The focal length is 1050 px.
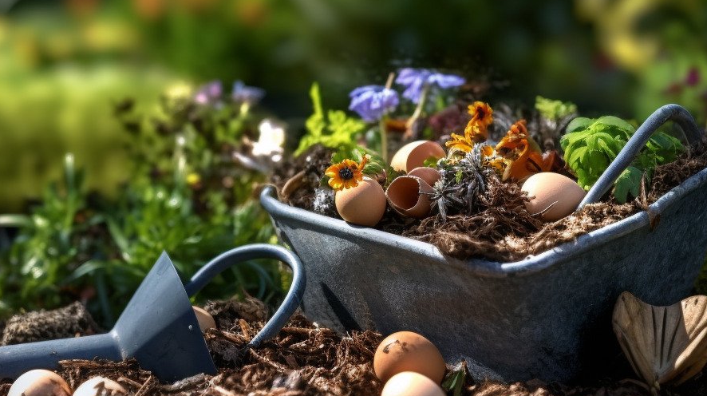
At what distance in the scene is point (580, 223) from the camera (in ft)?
7.95

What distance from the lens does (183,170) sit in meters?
3.77

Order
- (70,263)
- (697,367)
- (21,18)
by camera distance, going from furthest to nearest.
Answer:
1. (21,18)
2. (70,263)
3. (697,367)

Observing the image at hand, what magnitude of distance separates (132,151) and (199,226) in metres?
1.34

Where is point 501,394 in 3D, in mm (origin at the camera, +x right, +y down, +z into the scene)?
(345, 457, 2441)

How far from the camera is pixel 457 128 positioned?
317 centimetres

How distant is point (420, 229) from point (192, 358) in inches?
25.3

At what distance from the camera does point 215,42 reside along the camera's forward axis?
22.7ft

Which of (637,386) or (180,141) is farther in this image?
(180,141)

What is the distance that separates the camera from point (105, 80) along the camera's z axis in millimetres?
5911

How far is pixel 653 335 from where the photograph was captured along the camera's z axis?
8.02 ft

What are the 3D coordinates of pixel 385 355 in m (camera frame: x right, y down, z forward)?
(0.07, 0.36, 2.43)

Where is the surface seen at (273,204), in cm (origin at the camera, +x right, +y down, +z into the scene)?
(-22, 2, 287)

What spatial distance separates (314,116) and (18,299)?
1221mm

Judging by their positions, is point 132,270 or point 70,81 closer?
point 132,270

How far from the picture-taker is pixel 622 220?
2.38 meters

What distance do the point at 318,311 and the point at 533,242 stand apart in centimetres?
75

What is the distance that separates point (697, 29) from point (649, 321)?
2.53 meters

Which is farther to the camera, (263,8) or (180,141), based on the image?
(263,8)

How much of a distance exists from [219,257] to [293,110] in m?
3.74

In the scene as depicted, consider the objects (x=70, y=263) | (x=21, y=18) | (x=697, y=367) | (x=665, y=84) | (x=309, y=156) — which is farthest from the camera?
(x=21, y=18)

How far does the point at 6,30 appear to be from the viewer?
24.3 ft

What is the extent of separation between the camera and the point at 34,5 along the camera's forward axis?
358 inches
